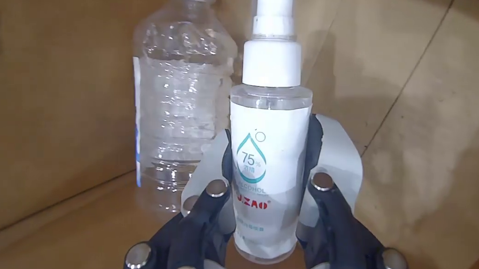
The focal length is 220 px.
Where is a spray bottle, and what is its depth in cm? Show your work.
Position in the image: (271, 106)
Edges: (230, 113), (309, 115)
Apparent size = sqrt((309 - 230)**2 + (115 - 113)**2) = 79 px
Real size ~ 3.3 cm
Distance = focal length * real size / apparent size = 220 * 3.3 / 79 = 9.2 cm
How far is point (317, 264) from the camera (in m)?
0.071
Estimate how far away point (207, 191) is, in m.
0.082
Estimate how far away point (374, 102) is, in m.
0.147
